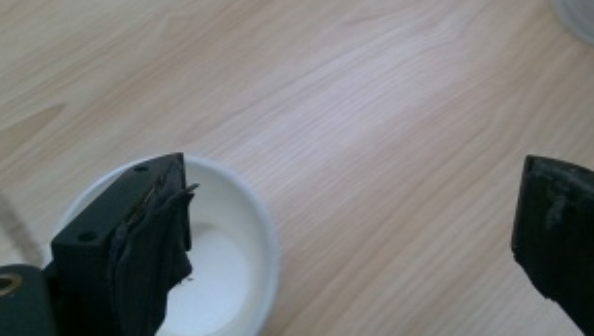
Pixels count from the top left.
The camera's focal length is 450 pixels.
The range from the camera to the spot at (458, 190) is 240 millimetres.
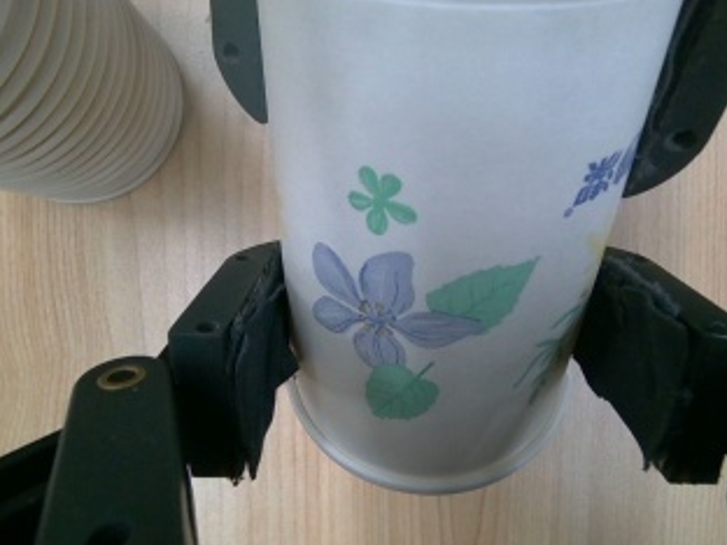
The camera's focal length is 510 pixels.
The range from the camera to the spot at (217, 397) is 64 millimetres.
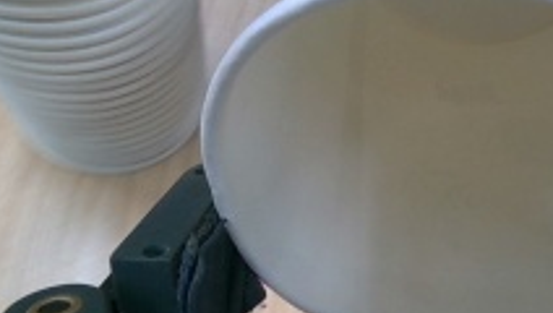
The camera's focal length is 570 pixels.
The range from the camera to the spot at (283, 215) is 86 millimetres.
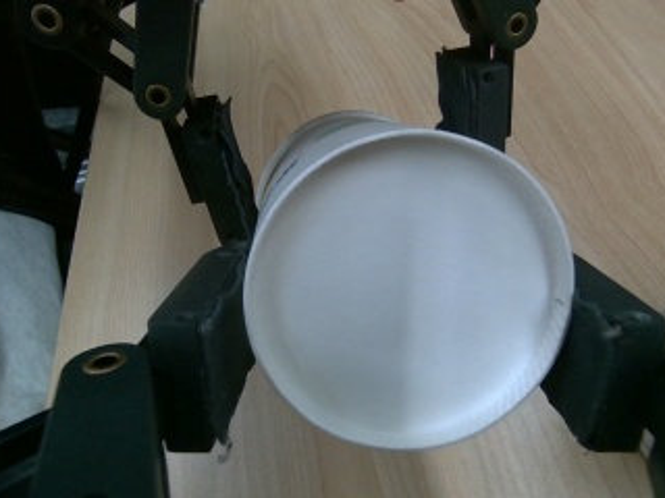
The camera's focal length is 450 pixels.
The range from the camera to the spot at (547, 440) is 161 millimetres.
